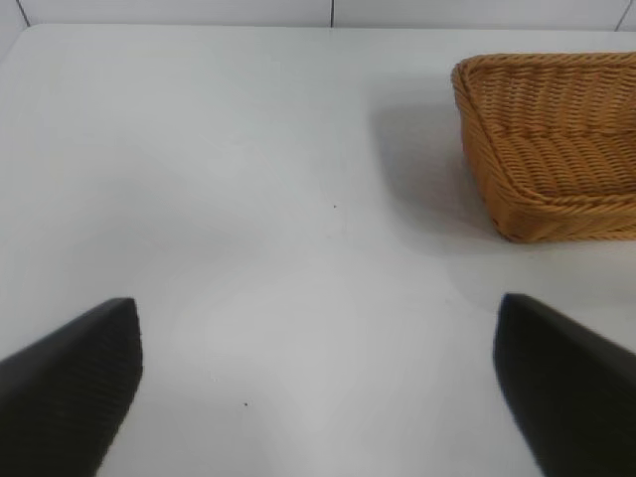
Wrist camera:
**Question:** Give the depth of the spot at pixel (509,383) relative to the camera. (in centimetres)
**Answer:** Depth: 11.8 centimetres.

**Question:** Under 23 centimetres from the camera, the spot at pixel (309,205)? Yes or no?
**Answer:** no

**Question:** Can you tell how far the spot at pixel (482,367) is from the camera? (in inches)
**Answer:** Estimated at 15.4 inches.

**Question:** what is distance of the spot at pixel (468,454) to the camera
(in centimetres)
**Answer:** I'd estimate 35.1 centimetres.

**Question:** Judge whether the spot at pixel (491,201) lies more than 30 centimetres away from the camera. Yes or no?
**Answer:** yes

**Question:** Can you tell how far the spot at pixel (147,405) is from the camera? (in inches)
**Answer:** Maybe 14.1 inches.

